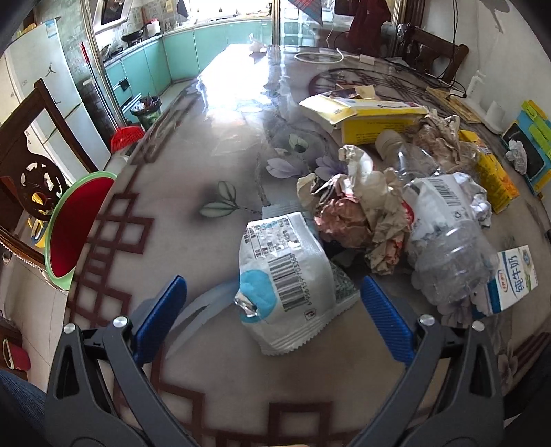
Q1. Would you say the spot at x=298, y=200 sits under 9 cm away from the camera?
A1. No.

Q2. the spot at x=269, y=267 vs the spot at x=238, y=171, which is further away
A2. The spot at x=238, y=171.

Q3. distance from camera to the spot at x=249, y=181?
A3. 18.9 cm.

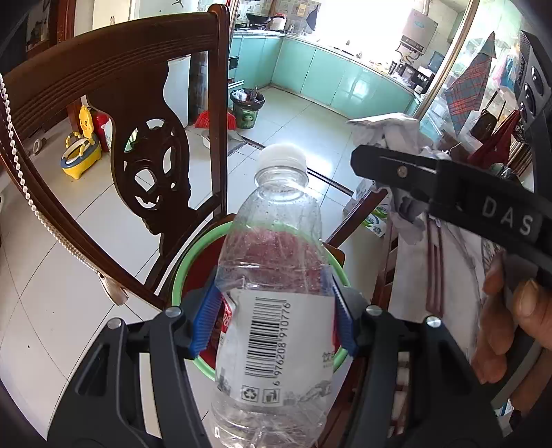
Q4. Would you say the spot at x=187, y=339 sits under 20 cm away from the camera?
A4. Yes.

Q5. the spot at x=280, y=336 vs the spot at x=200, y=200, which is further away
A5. The spot at x=200, y=200.

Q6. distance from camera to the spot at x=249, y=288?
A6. 9.1 cm.

